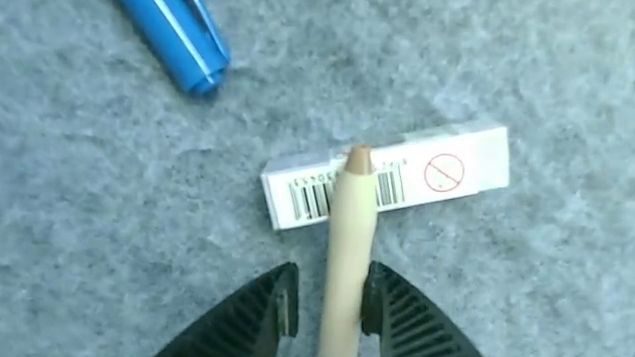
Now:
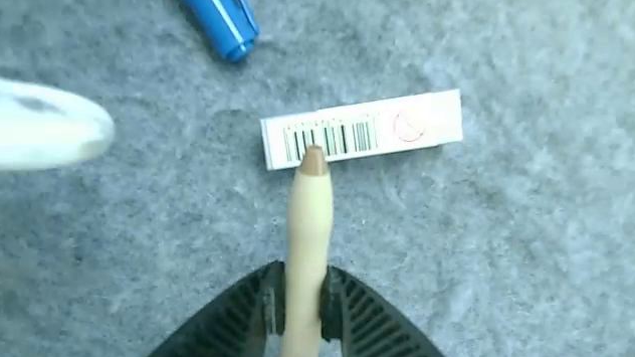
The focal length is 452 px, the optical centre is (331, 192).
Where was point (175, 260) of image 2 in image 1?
[143, 315]
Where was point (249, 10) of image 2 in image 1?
[217, 32]
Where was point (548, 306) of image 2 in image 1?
out of view
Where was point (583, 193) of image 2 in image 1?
[622, 244]
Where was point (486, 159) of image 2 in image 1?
[507, 204]
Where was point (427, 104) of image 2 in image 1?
[435, 151]
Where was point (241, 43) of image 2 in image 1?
[208, 75]
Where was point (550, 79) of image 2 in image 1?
[590, 112]
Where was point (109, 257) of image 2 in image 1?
[68, 311]
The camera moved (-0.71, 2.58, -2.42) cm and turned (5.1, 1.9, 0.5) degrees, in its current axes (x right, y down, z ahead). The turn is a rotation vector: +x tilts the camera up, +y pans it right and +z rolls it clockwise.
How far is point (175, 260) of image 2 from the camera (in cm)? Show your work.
Same point in image 1: (143, 315)
Lens distortion: small
With the camera's turn undone = (143, 315) rotated by (-5.1, -1.9, -0.5) degrees = (121, 363)
Shift in y = 363 − 260 = 103 px
Pixels from centre = 363 − 192 = 171 px
Depth = (focal length × move down − pixels from centre × move ahead) / shift = (452 × 2.58 − 171 × (-2.42)) / 103 = (1166.16 − (-413.82)) / 103 = 1579.98 / 103 = 15.3 cm
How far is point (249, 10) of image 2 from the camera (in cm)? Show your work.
Same point in image 1: (217, 32)
Lens distortion: small
With the camera's turn undone = (217, 32) rotated by (-5.1, -1.9, -0.5) degrees = (203, 76)
Shift in y = 76 − 10 = 66 px
Pixels from centre = 76 − 192 = -116 px
Depth = (focal length × move down − pixels from centre × move ahead) / shift = (452 × 2.58 − (-116) × (-2.42)) / 66 = (1166.16 − 280.72) / 66 = 885.44 / 66 = 13.4 cm
